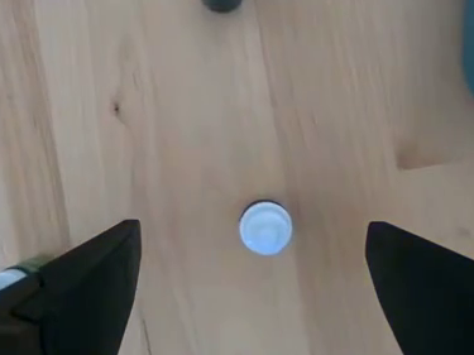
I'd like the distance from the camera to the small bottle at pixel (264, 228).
0.13 metres
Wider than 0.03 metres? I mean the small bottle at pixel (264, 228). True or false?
false
